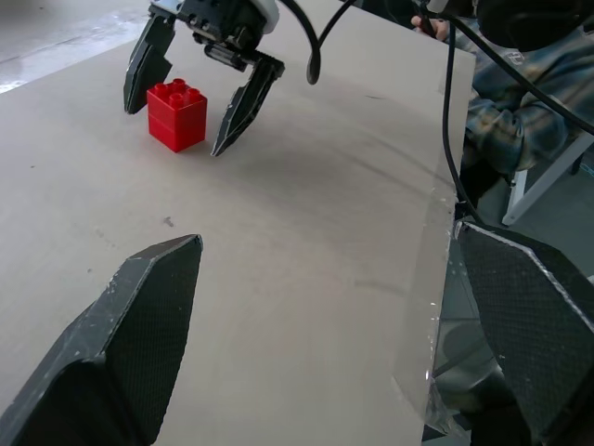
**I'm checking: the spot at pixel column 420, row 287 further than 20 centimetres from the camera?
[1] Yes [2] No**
1

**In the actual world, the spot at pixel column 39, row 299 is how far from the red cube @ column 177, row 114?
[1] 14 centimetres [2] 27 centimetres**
1

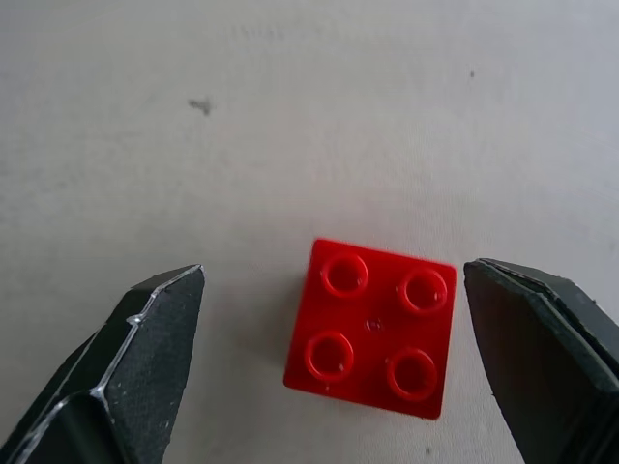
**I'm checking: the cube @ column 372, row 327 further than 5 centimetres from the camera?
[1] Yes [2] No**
1

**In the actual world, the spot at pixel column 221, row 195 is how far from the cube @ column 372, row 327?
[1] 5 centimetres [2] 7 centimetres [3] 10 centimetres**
2

